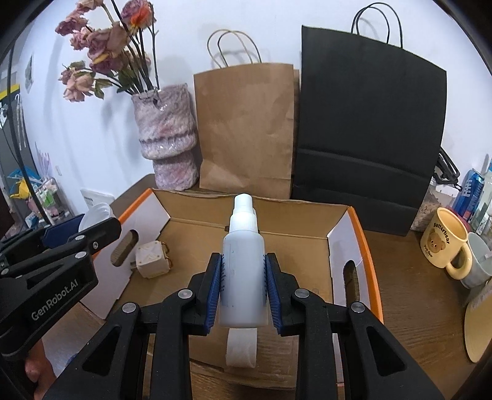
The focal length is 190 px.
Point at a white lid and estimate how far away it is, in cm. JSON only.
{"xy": [243, 218], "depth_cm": 12.9}
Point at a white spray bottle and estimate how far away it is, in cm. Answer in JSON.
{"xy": [243, 285], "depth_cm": 9.7}
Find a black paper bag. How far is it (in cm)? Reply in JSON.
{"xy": [373, 104], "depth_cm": 19.0}
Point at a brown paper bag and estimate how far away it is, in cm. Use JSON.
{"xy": [245, 104], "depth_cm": 30.0}
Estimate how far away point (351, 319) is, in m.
0.054
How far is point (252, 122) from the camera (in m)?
0.311
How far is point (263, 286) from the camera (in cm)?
10.0
